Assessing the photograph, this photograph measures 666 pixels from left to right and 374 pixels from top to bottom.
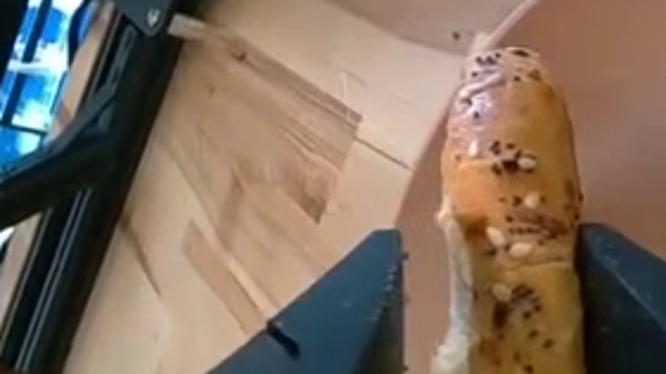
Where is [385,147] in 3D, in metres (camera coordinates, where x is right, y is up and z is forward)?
(0.019, 0.014, 0.266)

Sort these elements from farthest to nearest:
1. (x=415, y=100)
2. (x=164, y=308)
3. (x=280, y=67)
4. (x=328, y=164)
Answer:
(x=164, y=308) → (x=280, y=67) → (x=328, y=164) → (x=415, y=100)

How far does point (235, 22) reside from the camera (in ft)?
1.249

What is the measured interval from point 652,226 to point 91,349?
1.190 feet

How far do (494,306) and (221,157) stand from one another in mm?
278

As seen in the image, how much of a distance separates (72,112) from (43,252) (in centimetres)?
11.8

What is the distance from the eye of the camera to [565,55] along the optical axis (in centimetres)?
17.7

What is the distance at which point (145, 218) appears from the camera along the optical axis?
42.4 cm

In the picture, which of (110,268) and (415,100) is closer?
(415,100)

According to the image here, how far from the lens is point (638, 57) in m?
0.167

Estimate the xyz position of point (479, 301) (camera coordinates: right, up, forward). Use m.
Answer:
(0.019, -0.015, 0.098)

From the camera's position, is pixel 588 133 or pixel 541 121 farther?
pixel 588 133

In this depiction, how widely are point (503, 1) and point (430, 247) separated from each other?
8.4 cm

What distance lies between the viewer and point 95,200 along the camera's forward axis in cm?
44.9

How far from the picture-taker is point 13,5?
70.7 cm

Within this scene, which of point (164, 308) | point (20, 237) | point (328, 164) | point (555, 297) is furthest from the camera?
point (20, 237)

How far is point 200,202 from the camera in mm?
373

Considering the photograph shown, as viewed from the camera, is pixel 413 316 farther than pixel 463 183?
Yes

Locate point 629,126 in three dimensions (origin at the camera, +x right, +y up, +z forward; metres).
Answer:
(0.067, 0.013, 0.166)

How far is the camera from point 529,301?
96 mm

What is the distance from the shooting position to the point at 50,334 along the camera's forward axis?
1.543ft

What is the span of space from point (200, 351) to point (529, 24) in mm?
226
